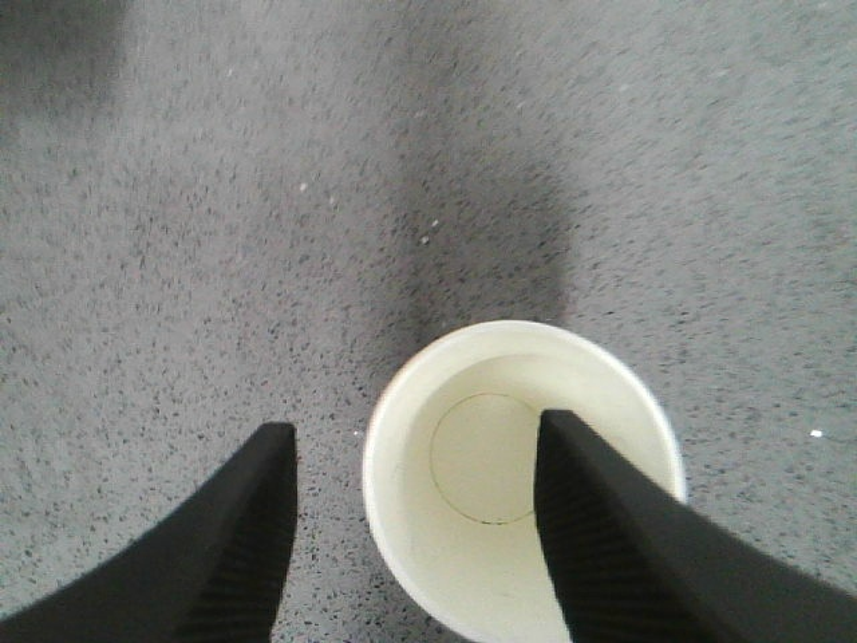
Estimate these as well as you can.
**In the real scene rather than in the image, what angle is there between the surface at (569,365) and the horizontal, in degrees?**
59

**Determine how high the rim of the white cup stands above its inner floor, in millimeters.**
120

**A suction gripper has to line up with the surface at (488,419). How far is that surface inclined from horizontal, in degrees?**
9

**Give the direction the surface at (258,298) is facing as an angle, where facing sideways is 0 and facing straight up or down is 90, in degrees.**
90

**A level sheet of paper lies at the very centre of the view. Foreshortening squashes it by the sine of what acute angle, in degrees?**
78

